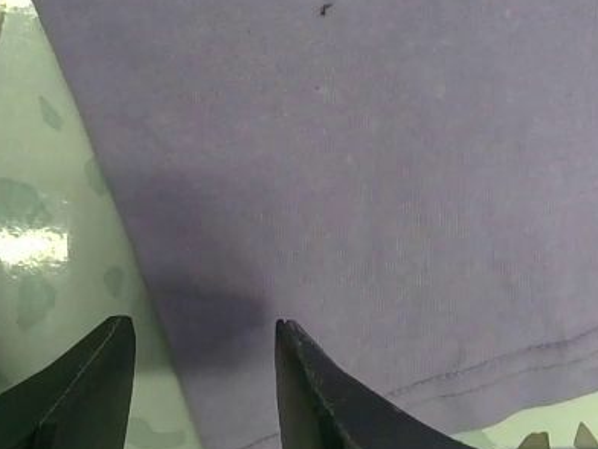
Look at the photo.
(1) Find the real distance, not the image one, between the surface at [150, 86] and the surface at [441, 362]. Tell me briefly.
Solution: Looks like 11.3 centimeters.
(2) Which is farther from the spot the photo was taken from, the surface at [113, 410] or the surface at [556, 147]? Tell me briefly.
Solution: My answer is the surface at [556, 147].
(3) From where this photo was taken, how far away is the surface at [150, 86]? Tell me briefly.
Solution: Maybe 13.9 centimeters.
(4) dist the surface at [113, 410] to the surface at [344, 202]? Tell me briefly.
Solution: Close to 7.8 centimeters.
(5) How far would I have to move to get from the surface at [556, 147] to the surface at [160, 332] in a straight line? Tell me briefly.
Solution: My estimate is 11.6 centimeters.
